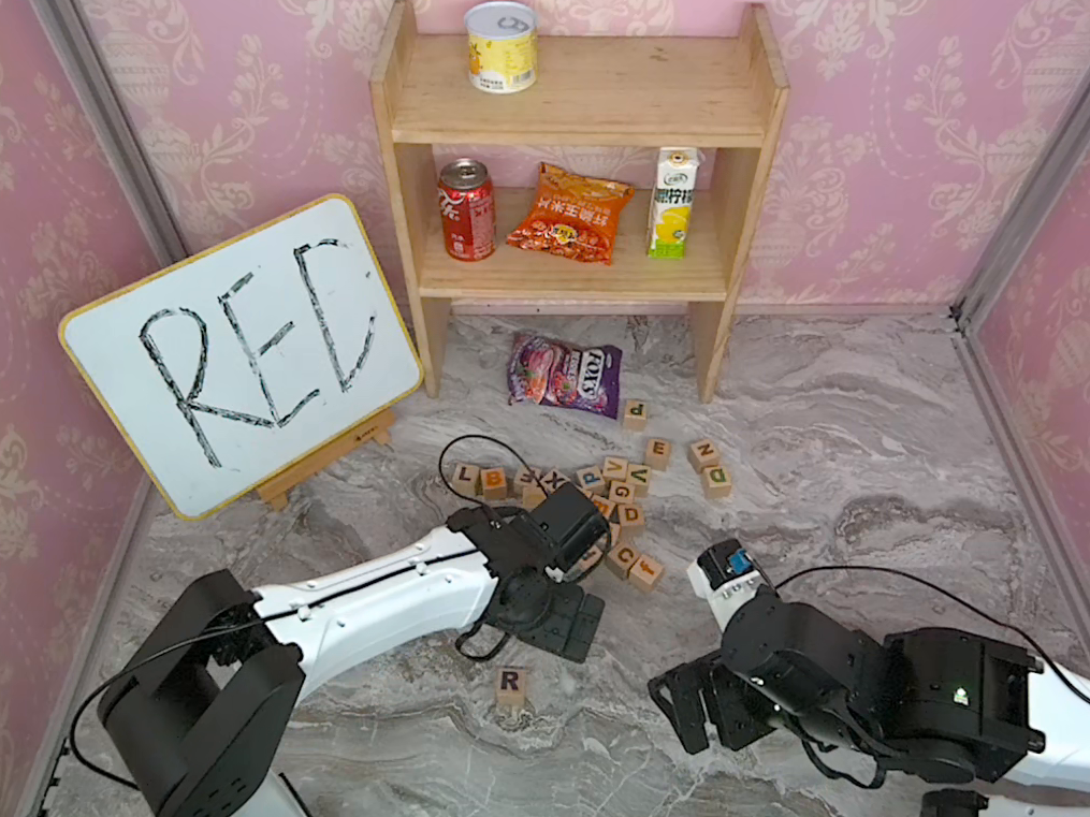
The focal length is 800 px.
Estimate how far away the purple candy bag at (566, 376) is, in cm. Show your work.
Edge pixels: (510, 369), (623, 383)
True size ≈ 16.4 cm
Size in the image = √((623 - 510)² + (383 - 369)²) = 114 px
Depth = focal length × true size / size in the image = 800 × 16.4 / 114 = 115.1 cm
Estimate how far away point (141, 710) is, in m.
0.46
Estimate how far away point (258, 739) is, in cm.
44.9
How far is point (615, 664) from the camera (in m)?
0.89
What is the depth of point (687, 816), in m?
0.79
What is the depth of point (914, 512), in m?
1.01
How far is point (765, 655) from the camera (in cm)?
50.6
